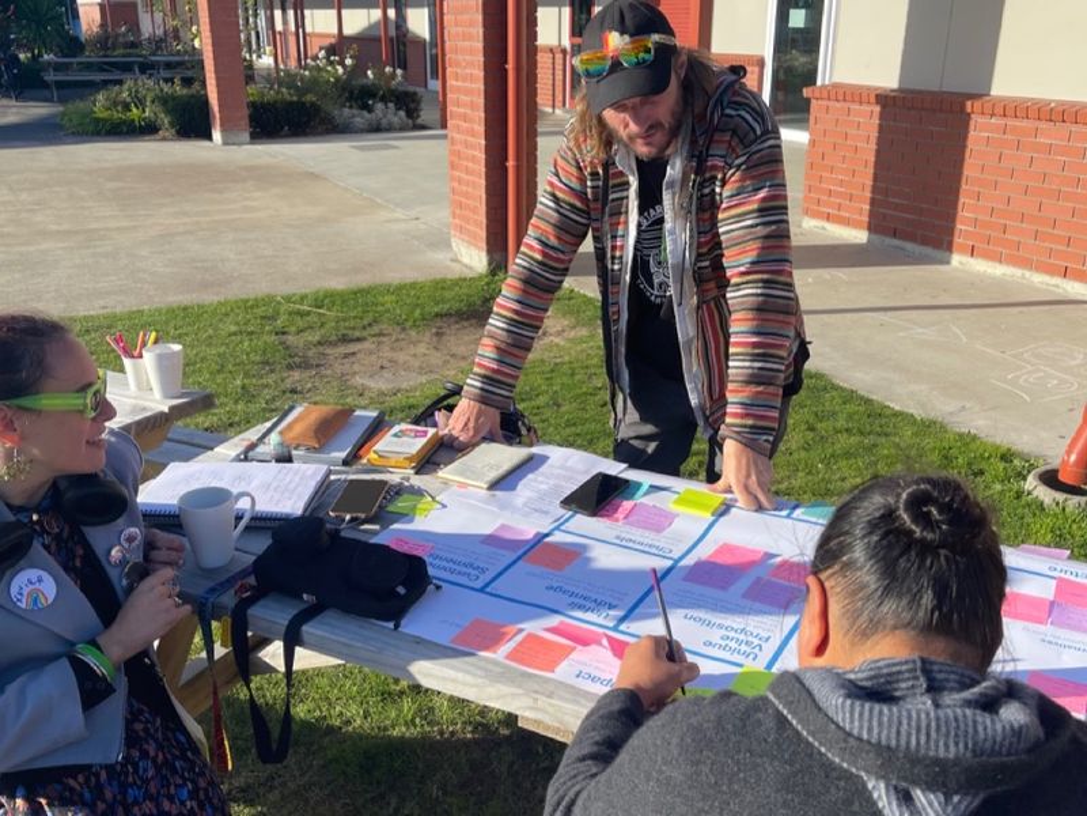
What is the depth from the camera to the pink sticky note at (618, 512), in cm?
246.5
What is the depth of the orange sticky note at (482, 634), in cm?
196.5
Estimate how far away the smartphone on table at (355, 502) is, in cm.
247.9
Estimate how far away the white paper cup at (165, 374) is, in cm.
327.3
